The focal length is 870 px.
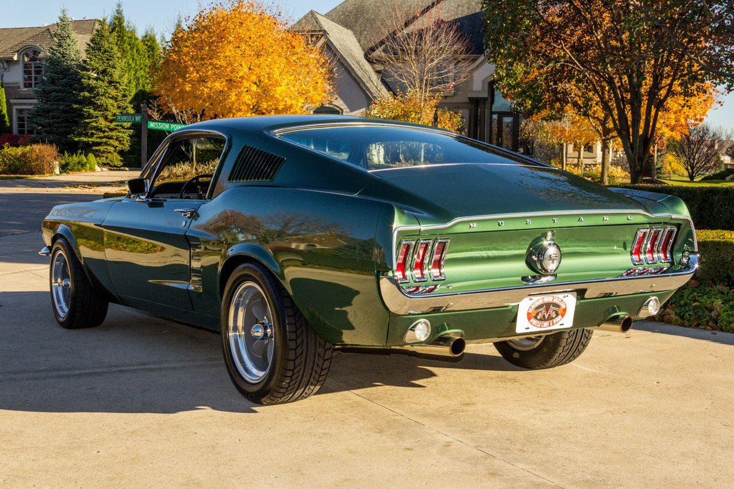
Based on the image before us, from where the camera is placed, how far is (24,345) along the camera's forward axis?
20.4 feet

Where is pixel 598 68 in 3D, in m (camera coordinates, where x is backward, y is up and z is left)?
(-17.55, 3.55, -4.66)

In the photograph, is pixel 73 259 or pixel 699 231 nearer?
pixel 73 259

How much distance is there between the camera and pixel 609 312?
4.65 m

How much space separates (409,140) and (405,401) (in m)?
1.55

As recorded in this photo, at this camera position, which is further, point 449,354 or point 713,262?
point 713,262

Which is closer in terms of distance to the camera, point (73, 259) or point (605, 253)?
point (605, 253)

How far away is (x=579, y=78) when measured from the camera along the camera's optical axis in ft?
59.1

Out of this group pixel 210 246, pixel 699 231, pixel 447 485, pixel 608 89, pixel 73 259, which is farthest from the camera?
pixel 608 89

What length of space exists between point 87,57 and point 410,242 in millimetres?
43895

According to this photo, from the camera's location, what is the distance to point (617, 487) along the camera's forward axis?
141 inches

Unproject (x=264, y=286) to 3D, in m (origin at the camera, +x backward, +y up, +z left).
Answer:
(-4.55, -0.22, 0.54)

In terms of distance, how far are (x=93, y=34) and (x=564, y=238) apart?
1738 inches

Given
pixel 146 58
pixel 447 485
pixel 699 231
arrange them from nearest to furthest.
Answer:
pixel 447 485, pixel 699 231, pixel 146 58

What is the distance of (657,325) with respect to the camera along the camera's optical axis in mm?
7492

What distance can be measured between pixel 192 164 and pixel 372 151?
1.80m

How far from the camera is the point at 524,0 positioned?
17250 millimetres

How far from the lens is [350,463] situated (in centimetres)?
385

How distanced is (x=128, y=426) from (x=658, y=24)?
1152 cm

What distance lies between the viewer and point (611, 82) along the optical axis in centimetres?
1747

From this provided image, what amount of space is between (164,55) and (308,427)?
1190 inches

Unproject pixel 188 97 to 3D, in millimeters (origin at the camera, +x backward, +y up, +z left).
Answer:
(-27812, 4690, 5688)

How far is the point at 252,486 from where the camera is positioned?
3.56 metres
